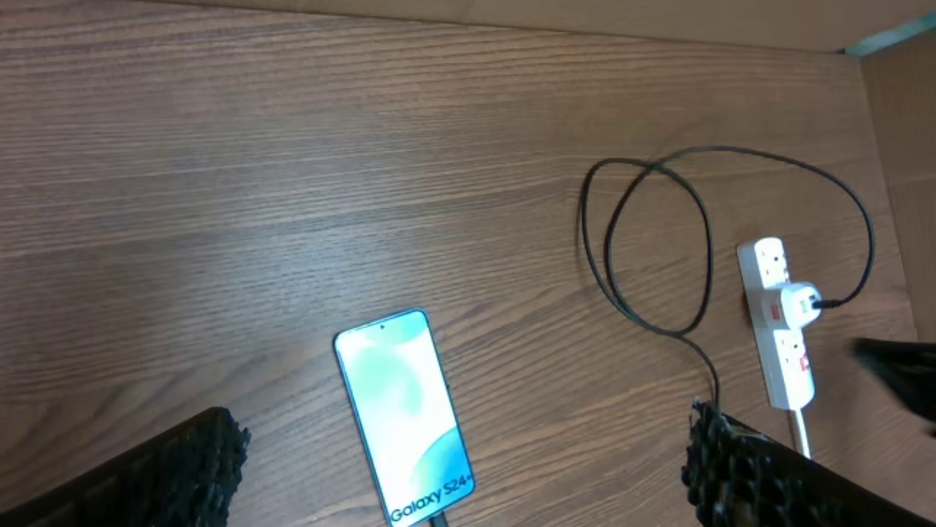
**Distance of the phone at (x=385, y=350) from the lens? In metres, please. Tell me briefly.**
That's 0.367m.

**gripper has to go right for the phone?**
No.

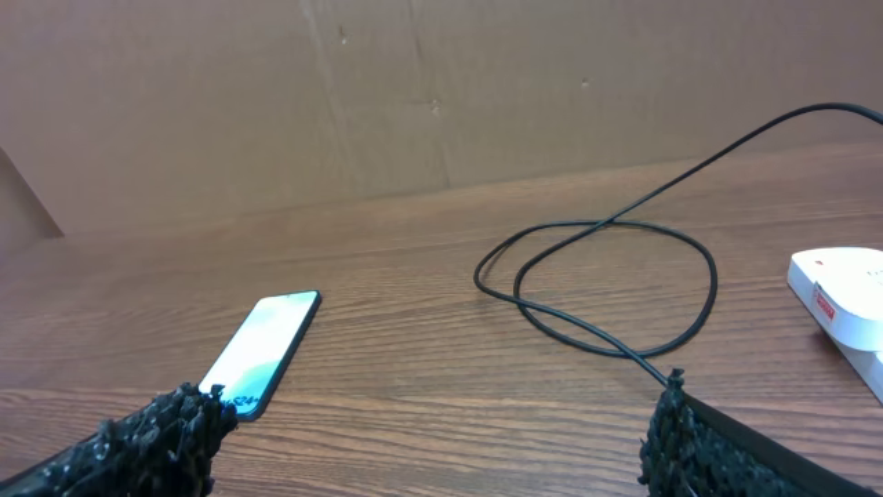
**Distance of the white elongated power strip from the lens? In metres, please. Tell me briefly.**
That's 0.261m.

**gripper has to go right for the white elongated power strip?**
Yes.

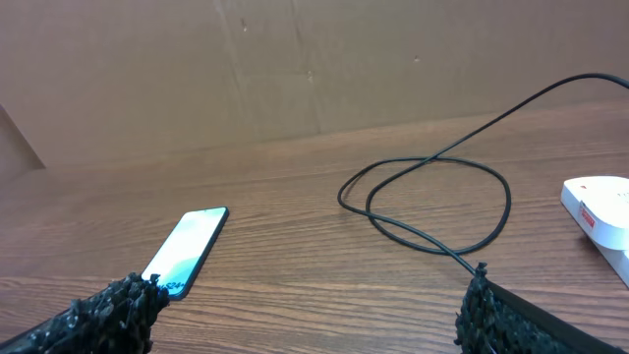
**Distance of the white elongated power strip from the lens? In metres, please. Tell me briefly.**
That's 0.257m.

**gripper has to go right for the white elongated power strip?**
Yes.

